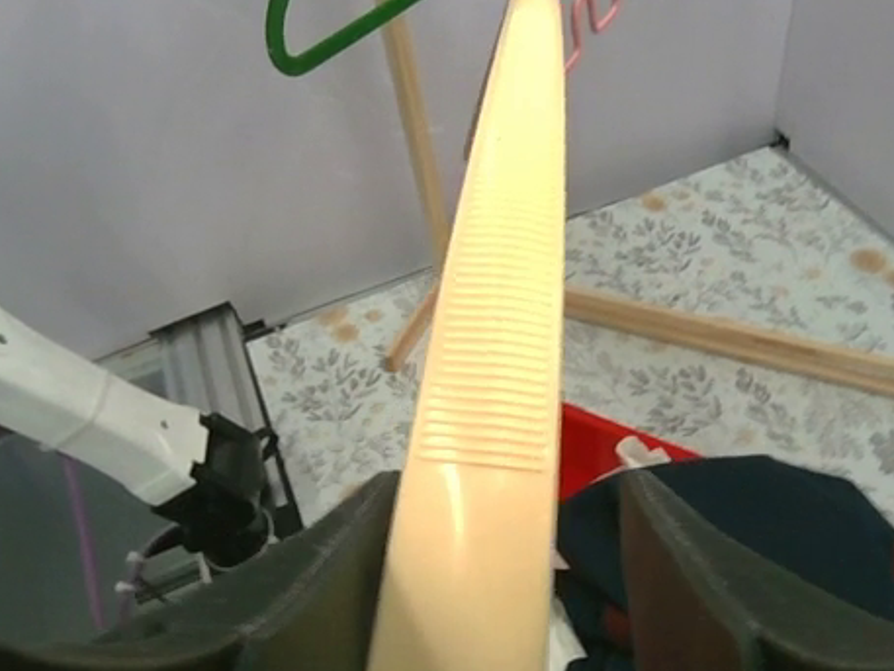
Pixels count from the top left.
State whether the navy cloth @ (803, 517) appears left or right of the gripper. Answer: right
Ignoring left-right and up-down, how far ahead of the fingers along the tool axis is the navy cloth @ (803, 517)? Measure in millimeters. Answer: 193 mm
